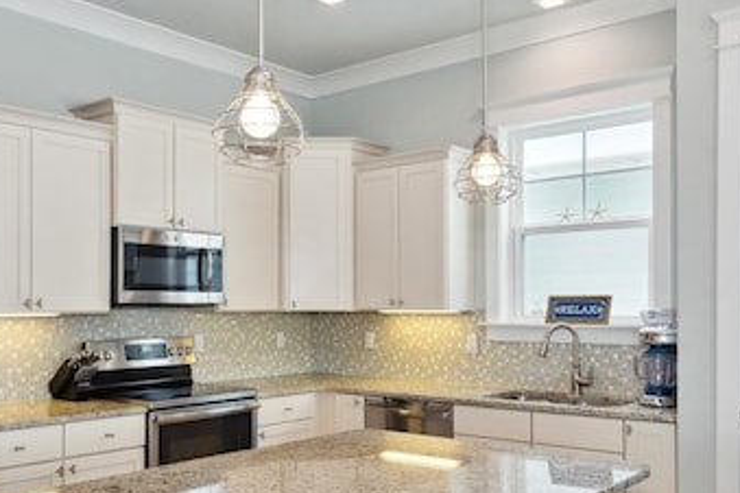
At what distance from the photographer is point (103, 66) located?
170 inches

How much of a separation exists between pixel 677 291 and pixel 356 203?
2.11 meters

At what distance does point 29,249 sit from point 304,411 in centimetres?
195

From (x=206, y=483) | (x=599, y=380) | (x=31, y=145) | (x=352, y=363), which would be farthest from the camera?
(x=352, y=363)

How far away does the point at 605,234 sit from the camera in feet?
14.7

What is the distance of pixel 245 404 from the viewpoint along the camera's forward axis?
4.20 m

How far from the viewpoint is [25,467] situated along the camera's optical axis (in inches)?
124

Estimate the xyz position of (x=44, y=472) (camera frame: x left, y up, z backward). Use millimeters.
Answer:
(1443, -1000, -3239)

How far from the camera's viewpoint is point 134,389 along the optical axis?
414 cm

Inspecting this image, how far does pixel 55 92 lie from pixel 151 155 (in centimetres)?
61

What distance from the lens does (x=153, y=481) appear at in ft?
6.78

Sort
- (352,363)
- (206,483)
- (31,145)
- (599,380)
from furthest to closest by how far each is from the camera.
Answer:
1. (352,363)
2. (599,380)
3. (31,145)
4. (206,483)

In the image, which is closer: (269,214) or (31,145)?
(31,145)

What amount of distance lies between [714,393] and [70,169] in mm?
3172

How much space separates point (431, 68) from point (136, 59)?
186cm

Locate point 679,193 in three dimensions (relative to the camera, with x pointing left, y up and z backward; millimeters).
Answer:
(-1371, 228, -3618)

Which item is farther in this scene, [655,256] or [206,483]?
[655,256]

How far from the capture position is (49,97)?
13.2ft

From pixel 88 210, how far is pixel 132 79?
1013mm

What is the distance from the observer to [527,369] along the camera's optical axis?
4593 millimetres

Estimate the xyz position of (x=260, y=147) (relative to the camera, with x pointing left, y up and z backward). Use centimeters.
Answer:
(31, 28, -219)

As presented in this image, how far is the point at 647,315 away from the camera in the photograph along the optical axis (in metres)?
3.95

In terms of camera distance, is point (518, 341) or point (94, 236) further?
point (518, 341)
